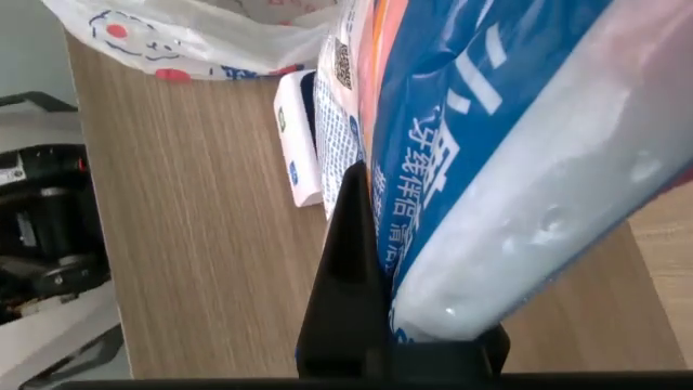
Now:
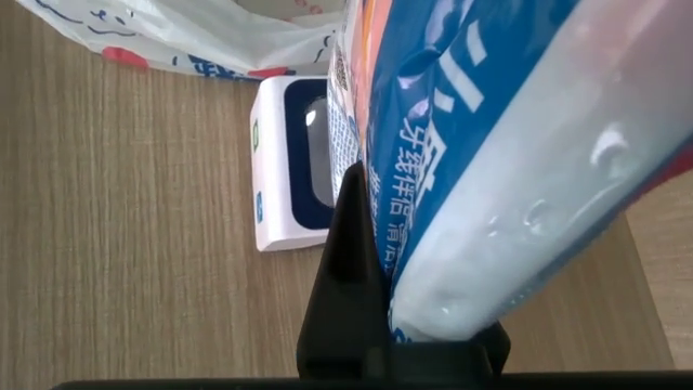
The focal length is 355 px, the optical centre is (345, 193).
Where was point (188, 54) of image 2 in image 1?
[221, 65]
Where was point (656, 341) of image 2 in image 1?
[623, 240]
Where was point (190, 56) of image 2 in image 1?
[222, 66]
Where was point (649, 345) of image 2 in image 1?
[617, 244]
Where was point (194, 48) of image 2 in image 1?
[222, 58]
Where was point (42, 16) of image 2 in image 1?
[110, 54]
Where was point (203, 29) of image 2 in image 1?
[227, 43]
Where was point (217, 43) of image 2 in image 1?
[239, 52]
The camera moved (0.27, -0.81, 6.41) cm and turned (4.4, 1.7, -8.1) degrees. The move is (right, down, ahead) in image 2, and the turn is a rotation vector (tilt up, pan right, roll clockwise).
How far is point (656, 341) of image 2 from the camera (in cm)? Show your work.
Match in image 1: (623, 240)
Lens distortion: small
Without the rotation = (623, 240) rotated by (-4.4, -1.7, 8.1) degrees = (600, 305)
Shift in x = 600 - 656 = -56 px
Pixels from centre = 600 - 345 = 255 px
Depth = (focal length * move right - pixels from centre * move ahead) / shift = (355 * 0.27 - 255 * 6.41) / (-56) = (95.85 - 1634.55) / (-56) = -1538.7 / (-56) = 27.5 cm
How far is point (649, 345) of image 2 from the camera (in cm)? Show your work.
Match in image 1: (617, 244)
Lens distortion: small
Without the rotation = (617, 244) rotated by (-4.4, -1.7, 8.1) degrees = (594, 308)
Shift in x = 594 - 649 = -55 px
Pixels from centre = 594 - 345 = 249 px
Depth = (focal length * move right - pixels from centre * move ahead) / shift = (355 * 0.27 - 249 * 6.41) / (-55) = (95.85 - 1596.09) / (-55) = -1500.24 / (-55) = 27.3 cm
